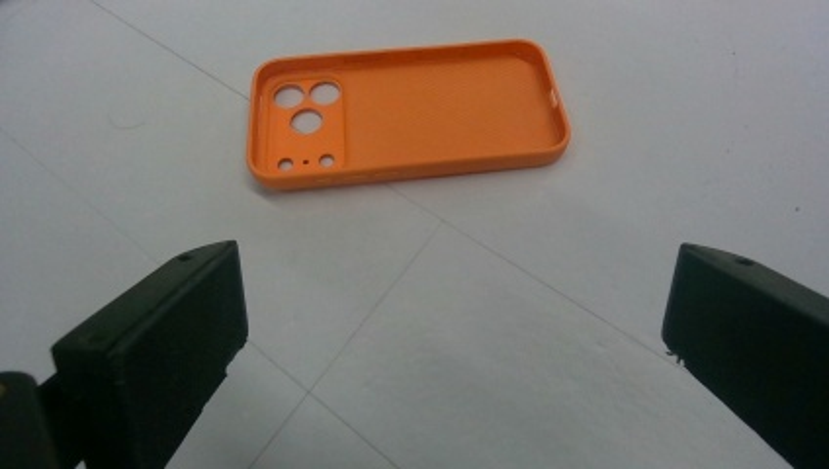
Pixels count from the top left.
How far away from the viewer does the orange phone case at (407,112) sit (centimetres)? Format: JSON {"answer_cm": 22.1}
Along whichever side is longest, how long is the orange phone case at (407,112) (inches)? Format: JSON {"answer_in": 6.2}
